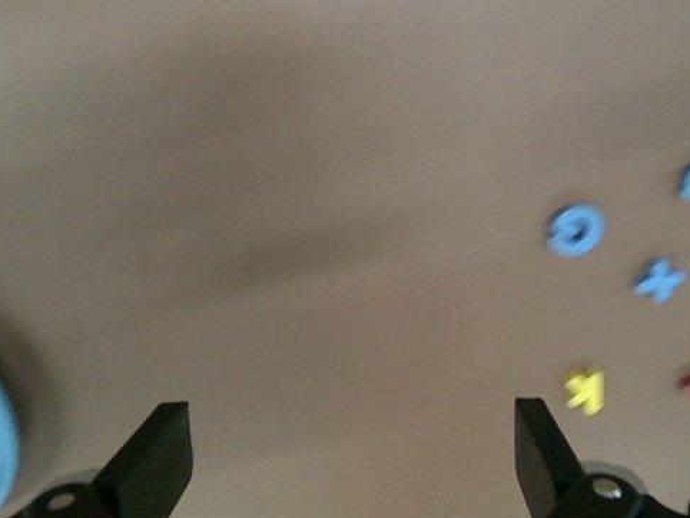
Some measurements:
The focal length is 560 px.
Which half of a non-mirrored copy of this photo contains the yellow letter, right or left? right
To centre the yellow letter, which direction would be productive to pan, right or left? right
